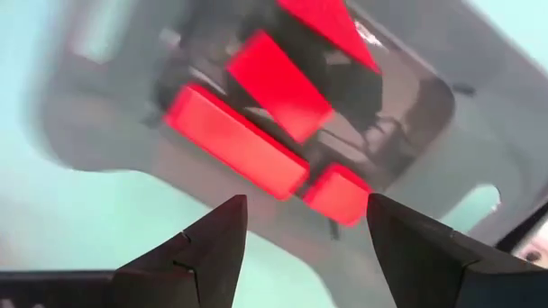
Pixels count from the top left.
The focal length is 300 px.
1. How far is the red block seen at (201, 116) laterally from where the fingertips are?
left by 0.063 m
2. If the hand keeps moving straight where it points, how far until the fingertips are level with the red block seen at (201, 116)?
roughly 0.082 m
